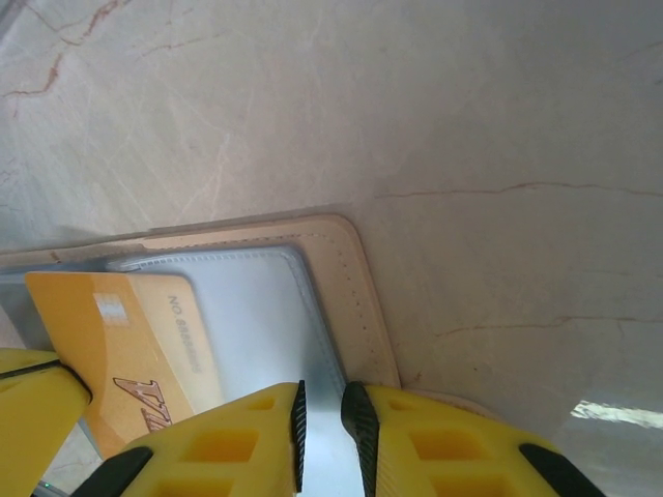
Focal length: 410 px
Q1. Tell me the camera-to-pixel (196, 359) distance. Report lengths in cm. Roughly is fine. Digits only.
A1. 11

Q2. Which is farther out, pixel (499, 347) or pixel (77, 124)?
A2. pixel (77, 124)

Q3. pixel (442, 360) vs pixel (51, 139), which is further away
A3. pixel (51, 139)

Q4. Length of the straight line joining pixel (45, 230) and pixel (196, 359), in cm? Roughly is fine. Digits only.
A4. 7

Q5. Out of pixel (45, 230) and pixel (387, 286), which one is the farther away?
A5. pixel (45, 230)

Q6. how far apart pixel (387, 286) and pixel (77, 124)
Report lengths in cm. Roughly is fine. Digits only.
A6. 8

